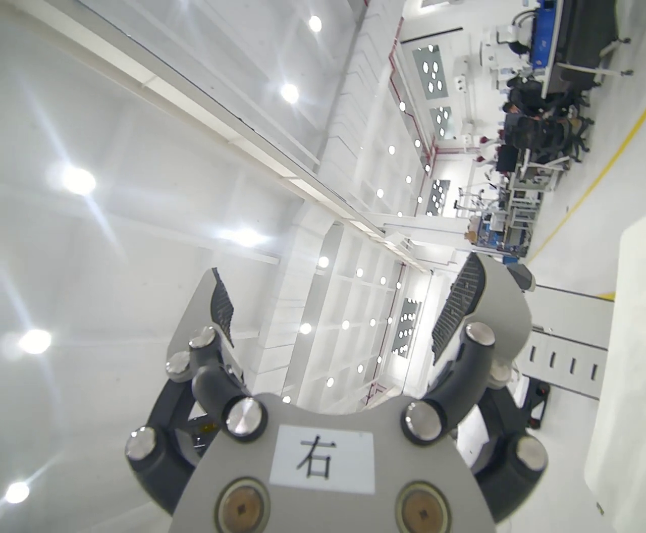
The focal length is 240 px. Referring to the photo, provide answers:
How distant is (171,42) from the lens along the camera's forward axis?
3.264 m

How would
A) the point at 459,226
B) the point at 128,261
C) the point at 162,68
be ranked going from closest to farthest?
1. the point at 162,68
2. the point at 128,261
3. the point at 459,226

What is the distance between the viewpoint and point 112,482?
3.766 metres

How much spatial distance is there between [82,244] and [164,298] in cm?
141.2

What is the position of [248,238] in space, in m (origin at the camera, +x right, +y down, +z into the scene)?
(-1.589, -0.274, 4.869)

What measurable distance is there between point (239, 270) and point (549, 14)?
5.281 metres

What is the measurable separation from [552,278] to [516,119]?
2445 millimetres

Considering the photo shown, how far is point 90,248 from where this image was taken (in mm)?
3093

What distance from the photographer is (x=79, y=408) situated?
3302mm

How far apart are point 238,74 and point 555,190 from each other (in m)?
6.160

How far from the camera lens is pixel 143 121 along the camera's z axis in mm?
3221

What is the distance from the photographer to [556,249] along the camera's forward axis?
11.692 feet

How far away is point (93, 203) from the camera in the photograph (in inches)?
118.64

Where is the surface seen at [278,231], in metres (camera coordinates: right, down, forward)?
(-1.067, -0.473, 5.413)

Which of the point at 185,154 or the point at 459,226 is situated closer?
the point at 185,154

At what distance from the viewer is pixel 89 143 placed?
111.55 inches

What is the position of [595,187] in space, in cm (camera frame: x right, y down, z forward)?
(314.8, -75.4, 264.5)

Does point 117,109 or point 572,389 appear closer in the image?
point 572,389

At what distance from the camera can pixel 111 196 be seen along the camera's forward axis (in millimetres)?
3147

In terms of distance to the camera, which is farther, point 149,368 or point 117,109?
point 149,368

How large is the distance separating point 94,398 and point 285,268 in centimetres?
390.2

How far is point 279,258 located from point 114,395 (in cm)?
380.7

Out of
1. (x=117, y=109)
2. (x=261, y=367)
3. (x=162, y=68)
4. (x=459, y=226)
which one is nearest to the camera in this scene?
(x=162, y=68)
